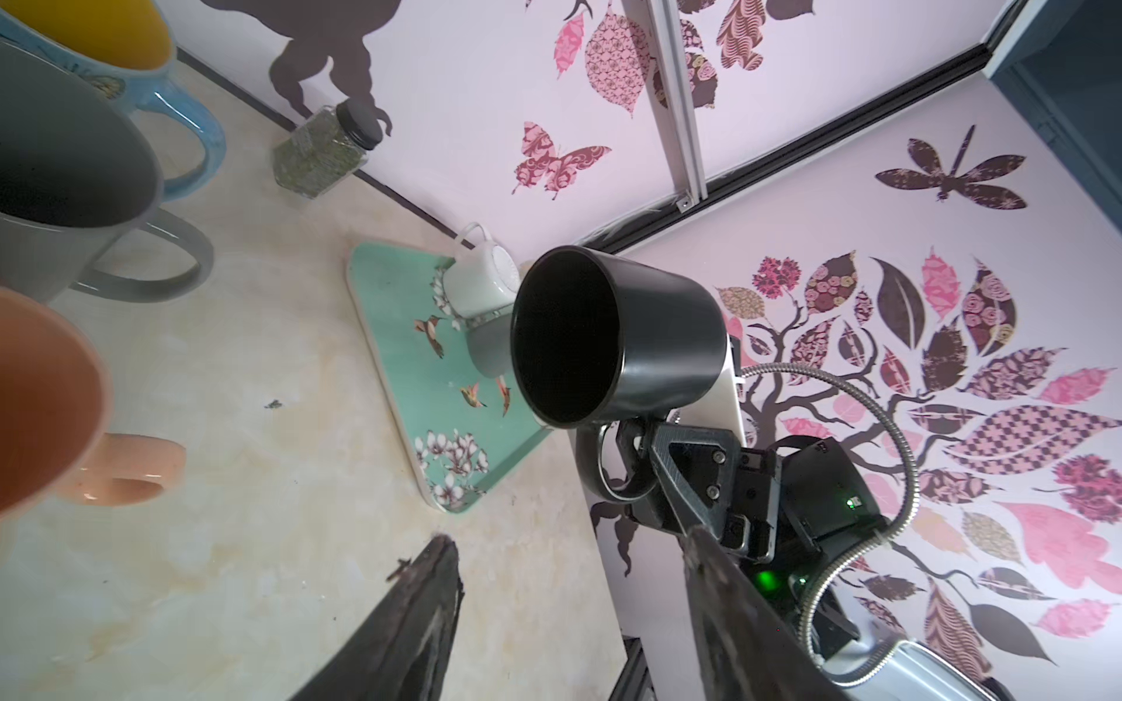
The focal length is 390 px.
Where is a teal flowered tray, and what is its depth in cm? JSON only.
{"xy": [469, 431], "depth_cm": 51.2}
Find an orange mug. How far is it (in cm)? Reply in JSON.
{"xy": [103, 475], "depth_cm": 16.1}
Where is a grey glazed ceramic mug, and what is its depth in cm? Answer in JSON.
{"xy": [103, 198], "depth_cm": 19.4}
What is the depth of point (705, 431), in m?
0.243
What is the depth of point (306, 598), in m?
0.282
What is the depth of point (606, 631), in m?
0.656
